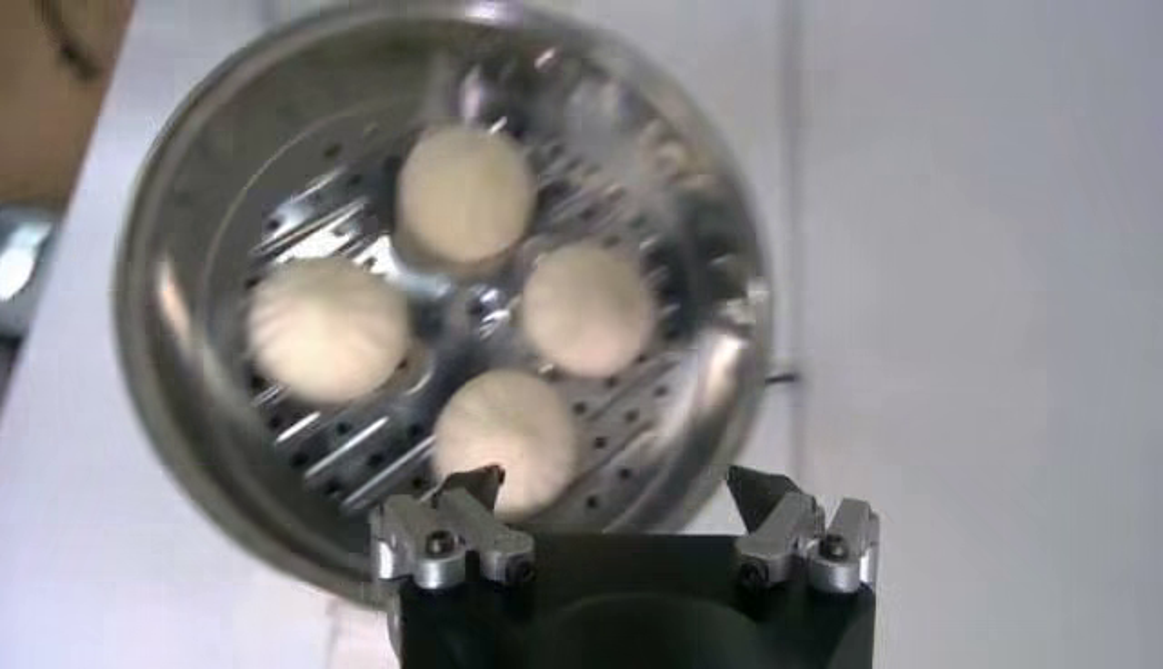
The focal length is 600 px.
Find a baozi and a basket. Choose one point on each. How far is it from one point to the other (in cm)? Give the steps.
Baozi: pixel (589, 309), depth ≈ 32.3 cm
Basket: pixel (166, 309), depth ≈ 26.4 cm
Difference across the image ≈ 19.0 cm
Depth difference = 32.3 − 26.4 = 5.9 cm
Distance = √(difference across the image² + depth difference²) = √(19.0² + 5.9²) = 19.9 cm
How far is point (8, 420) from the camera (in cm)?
39.8
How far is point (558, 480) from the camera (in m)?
0.295
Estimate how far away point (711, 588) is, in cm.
14.5
